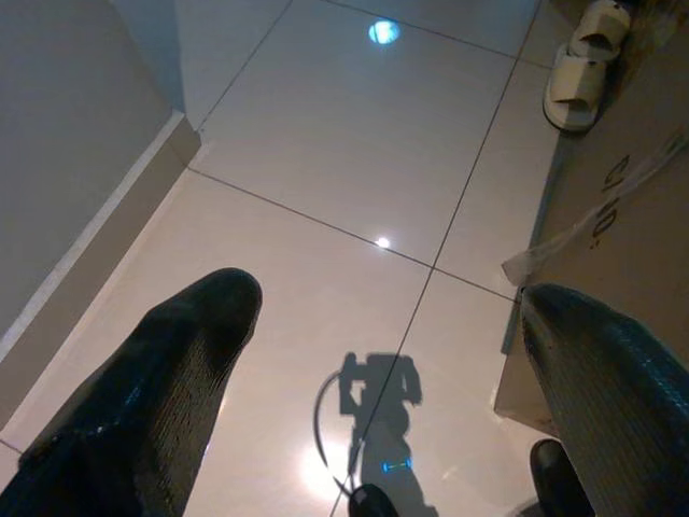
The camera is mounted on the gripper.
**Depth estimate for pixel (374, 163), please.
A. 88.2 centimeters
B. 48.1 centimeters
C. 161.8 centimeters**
A. 88.2 centimeters

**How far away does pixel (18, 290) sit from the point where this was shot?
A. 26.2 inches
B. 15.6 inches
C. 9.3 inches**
A. 26.2 inches

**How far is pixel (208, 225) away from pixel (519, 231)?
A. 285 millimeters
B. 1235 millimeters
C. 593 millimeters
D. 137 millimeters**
C. 593 millimeters

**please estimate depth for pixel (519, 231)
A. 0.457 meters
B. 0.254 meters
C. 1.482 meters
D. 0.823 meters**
D. 0.823 meters

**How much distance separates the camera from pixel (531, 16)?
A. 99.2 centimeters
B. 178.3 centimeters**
A. 99.2 centimeters

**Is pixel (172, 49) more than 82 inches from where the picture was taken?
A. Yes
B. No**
B. No

